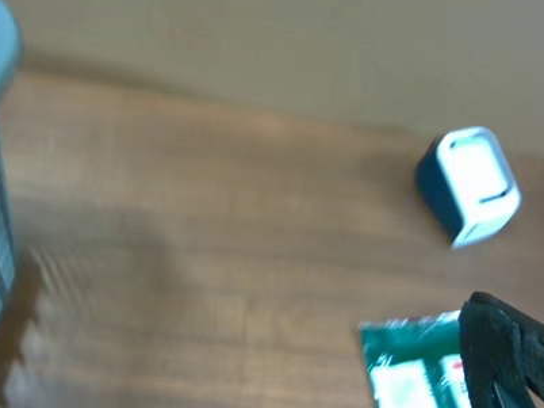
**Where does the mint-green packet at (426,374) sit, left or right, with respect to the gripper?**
right

